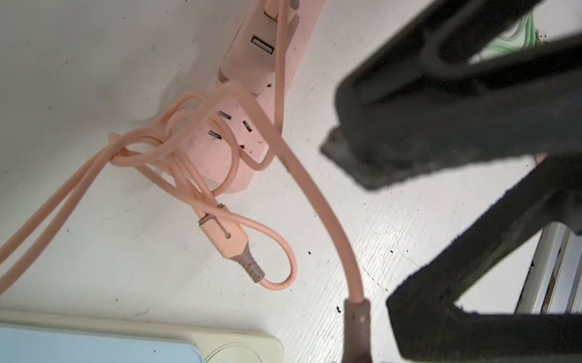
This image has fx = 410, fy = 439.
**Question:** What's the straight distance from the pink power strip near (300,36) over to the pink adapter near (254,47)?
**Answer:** They're about 3.6 centimetres apart.

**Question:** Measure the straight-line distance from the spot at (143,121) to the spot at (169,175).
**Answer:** About 3.5 centimetres, straight-line.

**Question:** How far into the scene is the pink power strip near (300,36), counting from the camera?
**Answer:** Its depth is about 27.9 centimetres.

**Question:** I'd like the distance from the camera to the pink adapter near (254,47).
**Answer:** Looks like 26.3 centimetres.

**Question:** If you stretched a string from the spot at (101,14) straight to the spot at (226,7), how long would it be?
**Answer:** Just about 7.6 centimetres.

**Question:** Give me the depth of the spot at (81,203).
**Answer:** Around 25.1 centimetres.

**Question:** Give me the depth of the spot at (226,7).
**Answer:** Its depth is about 29.4 centimetres.

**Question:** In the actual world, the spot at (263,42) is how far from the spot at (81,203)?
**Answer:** Somewhere around 13.5 centimetres.

